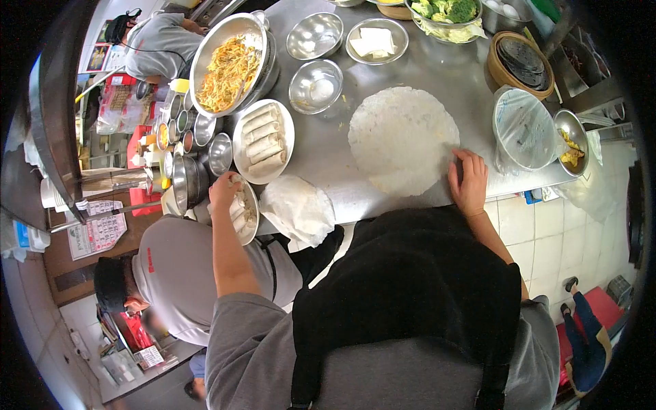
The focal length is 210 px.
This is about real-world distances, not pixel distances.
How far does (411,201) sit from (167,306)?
27.62 inches

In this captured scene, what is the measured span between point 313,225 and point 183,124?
699 mm

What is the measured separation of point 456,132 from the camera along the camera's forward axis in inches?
14.55

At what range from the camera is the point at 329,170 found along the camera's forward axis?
53.0 cm

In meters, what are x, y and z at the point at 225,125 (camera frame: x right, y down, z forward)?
(-0.365, -0.334, 0.691)

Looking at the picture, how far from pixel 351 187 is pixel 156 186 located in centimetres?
128.9

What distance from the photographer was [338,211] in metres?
0.547

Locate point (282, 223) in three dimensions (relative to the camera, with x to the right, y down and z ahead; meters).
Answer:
(-0.117, 0.031, 0.628)

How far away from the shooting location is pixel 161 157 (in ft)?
2.748

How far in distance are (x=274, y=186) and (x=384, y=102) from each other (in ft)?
1.269

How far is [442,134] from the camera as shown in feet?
1.265

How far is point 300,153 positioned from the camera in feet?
1.829

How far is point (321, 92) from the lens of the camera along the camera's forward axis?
495mm

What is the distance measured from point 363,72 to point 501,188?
0.431 metres

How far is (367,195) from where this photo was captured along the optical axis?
19.70 inches

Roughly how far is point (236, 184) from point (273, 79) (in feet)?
1.122

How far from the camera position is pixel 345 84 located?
46.9cm

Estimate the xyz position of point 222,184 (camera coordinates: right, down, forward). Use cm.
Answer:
(-27.9, -8.0, 54.3)
